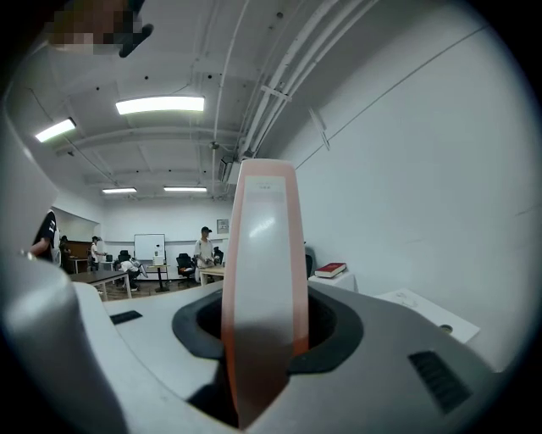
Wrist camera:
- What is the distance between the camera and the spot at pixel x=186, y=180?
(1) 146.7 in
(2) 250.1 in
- 1
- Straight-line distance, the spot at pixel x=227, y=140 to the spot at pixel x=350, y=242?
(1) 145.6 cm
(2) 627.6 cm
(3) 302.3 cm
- 3
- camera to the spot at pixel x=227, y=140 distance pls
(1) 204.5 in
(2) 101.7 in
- 2
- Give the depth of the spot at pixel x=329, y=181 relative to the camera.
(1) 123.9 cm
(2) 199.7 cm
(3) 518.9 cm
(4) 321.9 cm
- 1
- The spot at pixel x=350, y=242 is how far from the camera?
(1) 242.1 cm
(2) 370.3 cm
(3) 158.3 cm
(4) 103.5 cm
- 4
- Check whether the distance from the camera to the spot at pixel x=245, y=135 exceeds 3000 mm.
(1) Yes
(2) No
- 2
